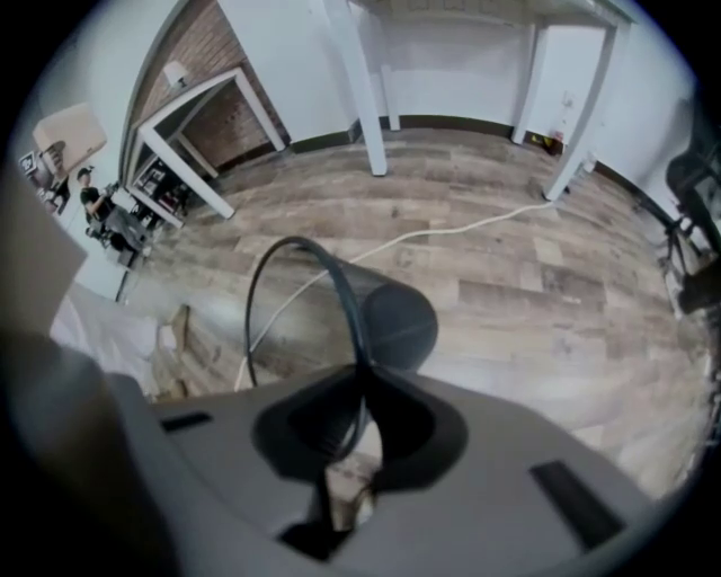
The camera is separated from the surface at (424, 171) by 62.2 centimetres.
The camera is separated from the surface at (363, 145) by 81.1 centimetres.
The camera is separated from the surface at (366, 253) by 52.7 centimetres.
